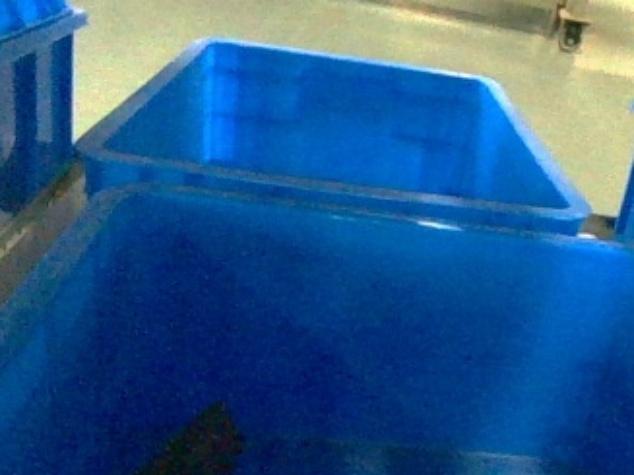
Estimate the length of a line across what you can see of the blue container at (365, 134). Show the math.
Actual size ≈ 32.0 cm
Opposite edges: (113, 113), (542, 149)
Size in the image = sqrt((542 - 113)^2 + (149 - 113)^2) = 431 px
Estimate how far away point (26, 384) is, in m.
0.289
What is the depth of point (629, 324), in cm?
45.9
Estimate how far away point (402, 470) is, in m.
0.493
